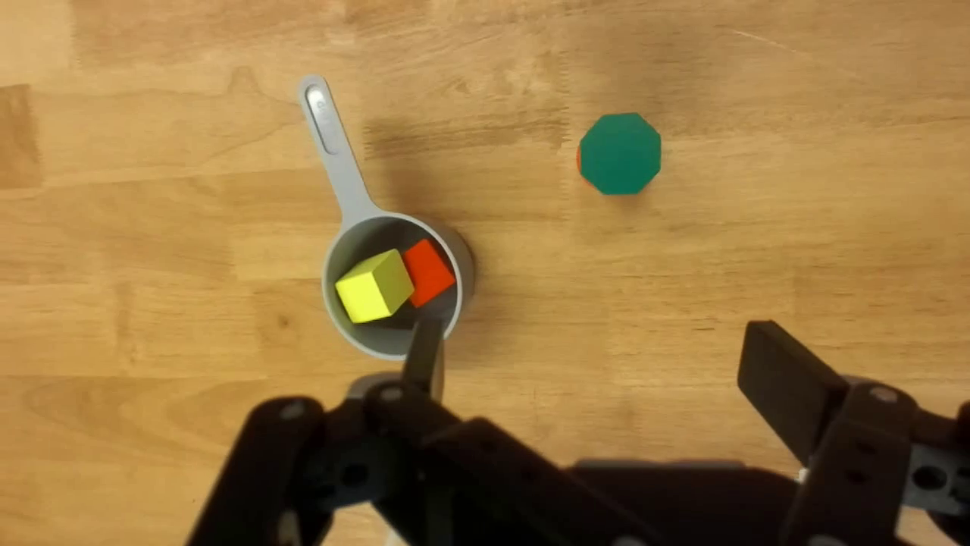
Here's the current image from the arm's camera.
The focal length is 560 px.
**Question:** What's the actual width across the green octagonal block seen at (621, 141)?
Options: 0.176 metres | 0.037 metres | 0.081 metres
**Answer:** 0.037 metres

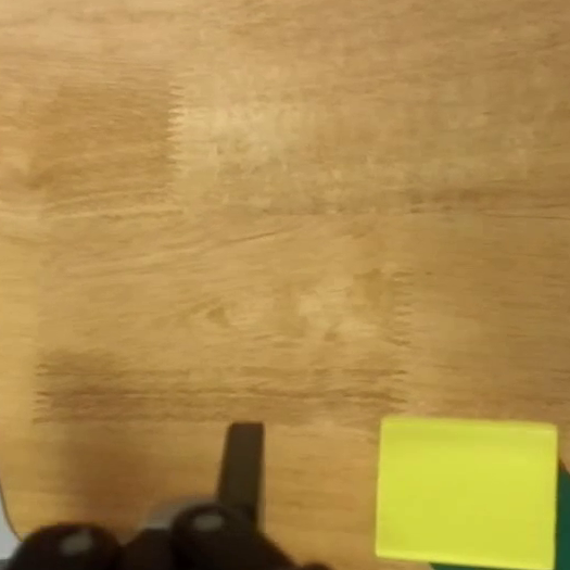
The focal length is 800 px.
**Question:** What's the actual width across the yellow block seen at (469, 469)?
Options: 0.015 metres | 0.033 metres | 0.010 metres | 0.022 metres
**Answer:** 0.033 metres

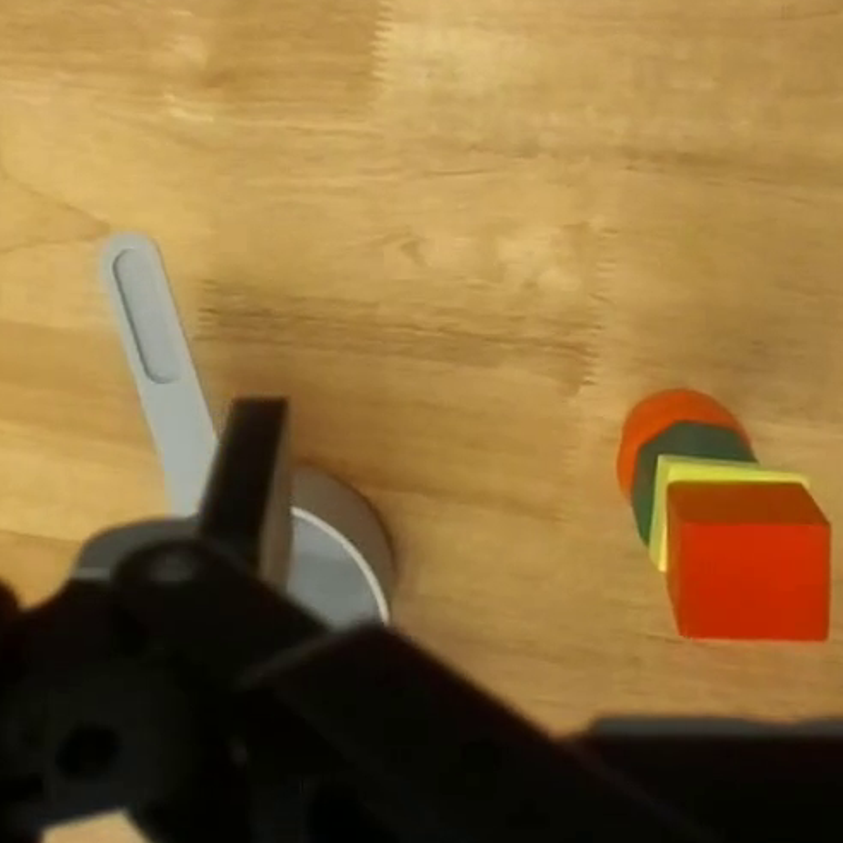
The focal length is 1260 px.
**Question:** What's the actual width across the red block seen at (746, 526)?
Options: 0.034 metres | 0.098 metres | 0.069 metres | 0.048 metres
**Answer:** 0.034 metres

